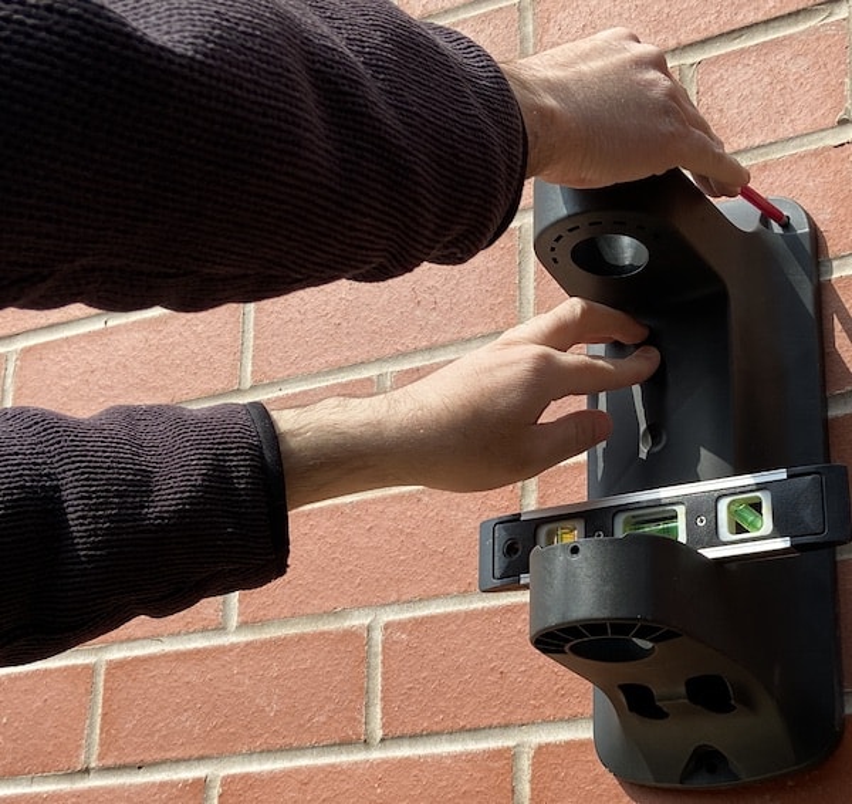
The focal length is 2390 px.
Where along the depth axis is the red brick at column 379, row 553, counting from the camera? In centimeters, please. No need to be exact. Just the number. 152
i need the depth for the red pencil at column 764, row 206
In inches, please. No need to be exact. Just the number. 55
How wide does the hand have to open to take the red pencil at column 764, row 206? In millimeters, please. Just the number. 8
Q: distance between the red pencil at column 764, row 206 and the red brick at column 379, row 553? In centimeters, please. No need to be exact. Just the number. 33
